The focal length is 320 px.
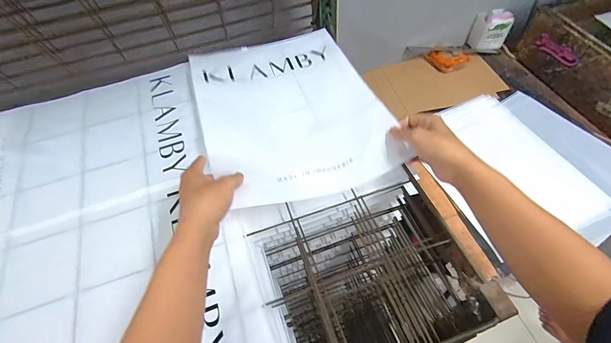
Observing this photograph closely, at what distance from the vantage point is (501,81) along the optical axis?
38.19 inches

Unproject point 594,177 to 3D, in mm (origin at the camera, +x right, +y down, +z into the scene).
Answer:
(689, 13, 775)

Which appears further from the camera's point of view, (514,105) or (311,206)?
(514,105)

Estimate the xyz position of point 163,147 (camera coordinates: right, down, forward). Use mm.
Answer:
(-242, -41, 554)

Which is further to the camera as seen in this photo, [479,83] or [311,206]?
[479,83]

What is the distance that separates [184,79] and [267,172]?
30.3 cm

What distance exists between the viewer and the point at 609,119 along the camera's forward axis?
827 mm

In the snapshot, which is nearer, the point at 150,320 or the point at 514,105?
the point at 150,320

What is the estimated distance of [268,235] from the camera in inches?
19.88

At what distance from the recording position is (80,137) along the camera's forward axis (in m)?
0.570

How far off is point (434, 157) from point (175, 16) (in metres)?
0.506

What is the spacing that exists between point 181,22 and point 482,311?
665 millimetres

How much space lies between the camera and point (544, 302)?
0.368m

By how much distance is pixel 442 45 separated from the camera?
3.313 feet

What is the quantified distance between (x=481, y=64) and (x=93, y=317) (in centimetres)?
111.5

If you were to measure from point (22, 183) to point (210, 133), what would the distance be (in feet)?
1.014

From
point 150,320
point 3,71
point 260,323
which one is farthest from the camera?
point 3,71

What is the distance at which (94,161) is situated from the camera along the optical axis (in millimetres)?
542

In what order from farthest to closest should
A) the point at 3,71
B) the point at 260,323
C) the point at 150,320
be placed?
the point at 3,71
the point at 260,323
the point at 150,320

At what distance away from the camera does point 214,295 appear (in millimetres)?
418

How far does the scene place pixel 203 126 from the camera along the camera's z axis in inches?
21.29

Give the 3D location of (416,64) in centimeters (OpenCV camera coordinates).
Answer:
(35.0, -33.9, 102.0)

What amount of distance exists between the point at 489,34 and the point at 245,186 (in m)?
0.961
